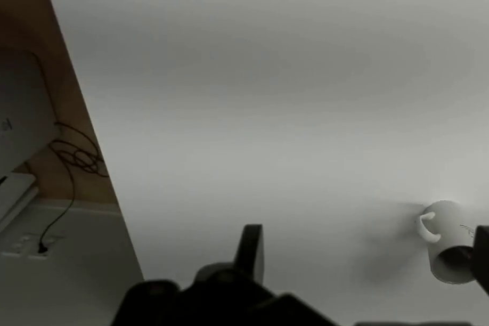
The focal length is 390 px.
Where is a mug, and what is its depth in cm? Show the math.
Position in the image: (445, 228)
Endpoints: (435, 202), (464, 283)
Size in the image = sqrt((464 - 435)^2 + (283 - 202)^2) = 86 px
Physical size: about 14.4 cm
Distance from the camera = focal length * physical size / size in the image = 390 * 14.4 / 86 = 65.3 cm
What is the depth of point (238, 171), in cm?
71.0
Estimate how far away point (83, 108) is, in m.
1.51
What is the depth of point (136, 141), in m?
0.70
